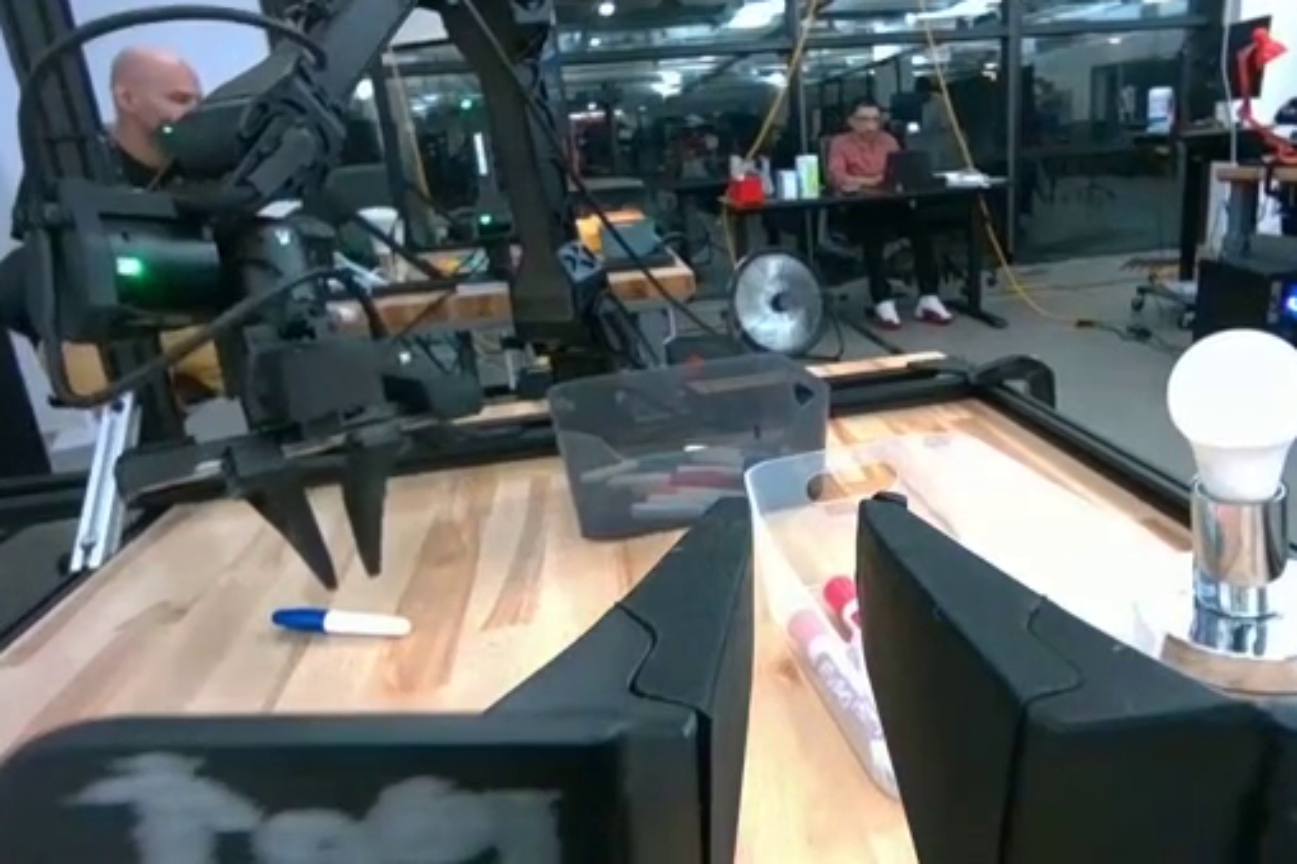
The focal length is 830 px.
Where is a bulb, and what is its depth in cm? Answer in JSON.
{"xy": [1239, 381], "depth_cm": 35.8}
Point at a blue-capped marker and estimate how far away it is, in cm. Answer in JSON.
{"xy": [304, 620], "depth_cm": 48.2}
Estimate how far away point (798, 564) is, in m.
0.515
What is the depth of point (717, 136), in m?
3.940
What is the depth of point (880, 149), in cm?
363.3
